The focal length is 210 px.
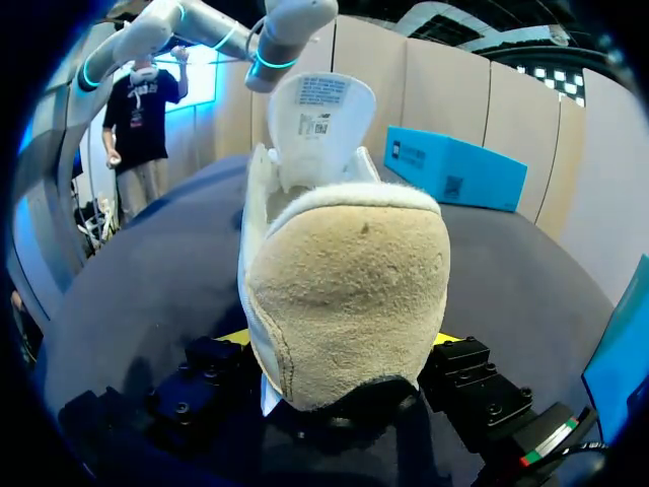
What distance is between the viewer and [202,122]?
139.9cm

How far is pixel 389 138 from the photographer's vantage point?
2.016ft

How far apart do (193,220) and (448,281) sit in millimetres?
365

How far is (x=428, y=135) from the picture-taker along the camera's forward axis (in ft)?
1.305

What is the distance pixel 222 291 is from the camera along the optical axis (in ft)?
0.556

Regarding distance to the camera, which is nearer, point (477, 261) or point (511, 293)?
point (511, 293)

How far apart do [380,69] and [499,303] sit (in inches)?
73.80

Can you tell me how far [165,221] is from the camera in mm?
276

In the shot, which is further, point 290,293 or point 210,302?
point 210,302

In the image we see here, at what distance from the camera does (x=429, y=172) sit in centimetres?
41.7

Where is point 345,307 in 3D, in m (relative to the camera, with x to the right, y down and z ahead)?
(0.002, 0.015, 0.054)

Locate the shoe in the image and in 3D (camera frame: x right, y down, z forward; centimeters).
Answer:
[345, 294], at (0.2, 1.1, 5.3)

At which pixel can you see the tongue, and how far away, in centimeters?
(319, 116), 12.4 centimeters

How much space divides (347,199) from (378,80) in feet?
6.173

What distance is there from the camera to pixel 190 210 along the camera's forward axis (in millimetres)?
312

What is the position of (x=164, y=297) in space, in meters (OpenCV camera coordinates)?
(-0.166, 0.046, 0.150)

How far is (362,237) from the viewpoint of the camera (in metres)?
0.050

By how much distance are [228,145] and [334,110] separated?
2.018 meters

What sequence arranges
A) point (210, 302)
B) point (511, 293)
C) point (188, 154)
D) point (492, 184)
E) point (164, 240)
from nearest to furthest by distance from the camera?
1. point (210, 302)
2. point (511, 293)
3. point (164, 240)
4. point (492, 184)
5. point (188, 154)
